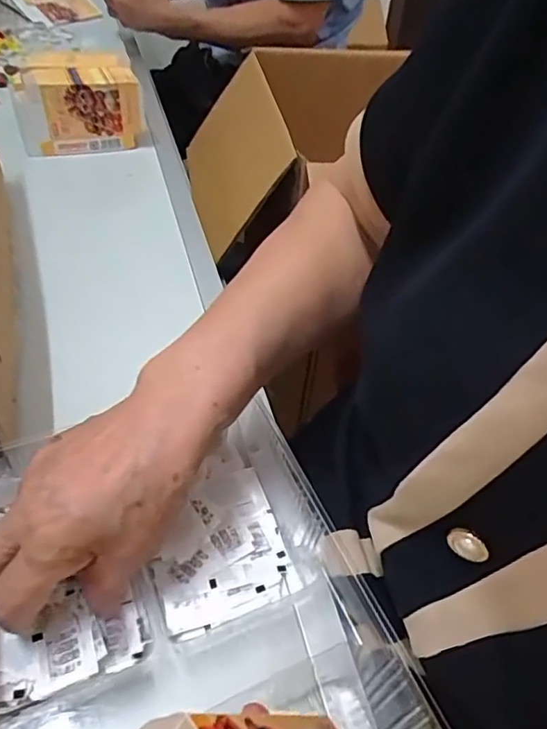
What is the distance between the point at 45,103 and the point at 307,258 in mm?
490

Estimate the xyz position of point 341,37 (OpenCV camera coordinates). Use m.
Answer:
(0.136, -0.659, 1.089)

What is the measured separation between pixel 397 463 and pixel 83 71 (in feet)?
2.184

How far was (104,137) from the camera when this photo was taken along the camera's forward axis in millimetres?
704

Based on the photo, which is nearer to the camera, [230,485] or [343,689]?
[343,689]

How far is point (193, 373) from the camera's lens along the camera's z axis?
29.0cm

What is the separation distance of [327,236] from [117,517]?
0.686 feet

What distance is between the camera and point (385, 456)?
0.297m

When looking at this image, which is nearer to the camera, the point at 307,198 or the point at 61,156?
the point at 307,198

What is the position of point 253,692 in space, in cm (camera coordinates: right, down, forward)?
(-1.1, 17.7, 30.2)

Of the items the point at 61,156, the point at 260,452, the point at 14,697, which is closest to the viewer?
the point at 14,697

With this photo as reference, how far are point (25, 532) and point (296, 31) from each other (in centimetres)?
96.2

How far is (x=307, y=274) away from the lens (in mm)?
343

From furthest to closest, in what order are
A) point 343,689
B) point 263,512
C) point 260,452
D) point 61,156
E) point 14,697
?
point 61,156, point 260,452, point 263,512, point 343,689, point 14,697

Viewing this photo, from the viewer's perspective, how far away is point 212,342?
1.014ft

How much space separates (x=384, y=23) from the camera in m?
2.008

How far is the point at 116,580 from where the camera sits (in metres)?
0.289

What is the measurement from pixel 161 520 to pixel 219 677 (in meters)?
0.104

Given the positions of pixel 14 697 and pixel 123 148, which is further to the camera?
pixel 123 148

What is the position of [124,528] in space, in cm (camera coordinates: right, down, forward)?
(-7.1, 7.8, 26.3)

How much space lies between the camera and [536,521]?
0.671 ft

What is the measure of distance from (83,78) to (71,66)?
19 mm

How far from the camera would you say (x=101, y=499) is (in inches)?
10.18
